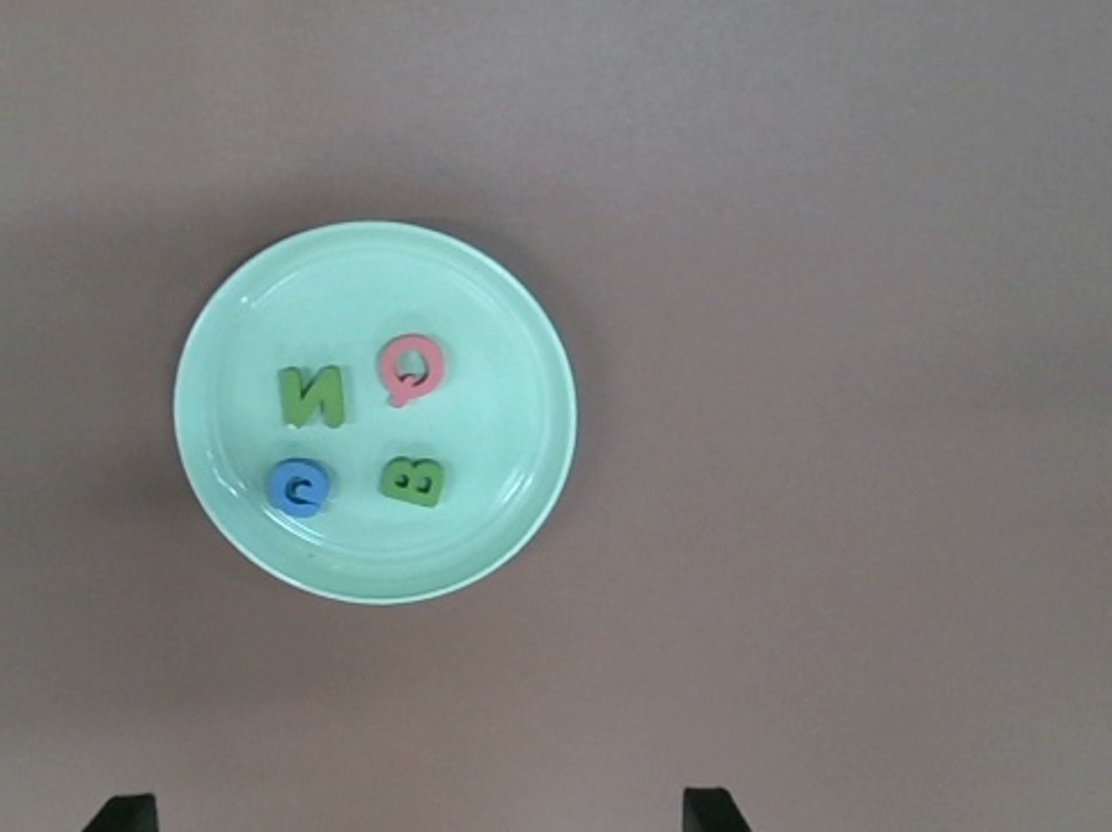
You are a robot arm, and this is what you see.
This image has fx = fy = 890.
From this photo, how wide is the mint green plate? 19.5 centimeters
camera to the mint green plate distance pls 43.7 centimeters
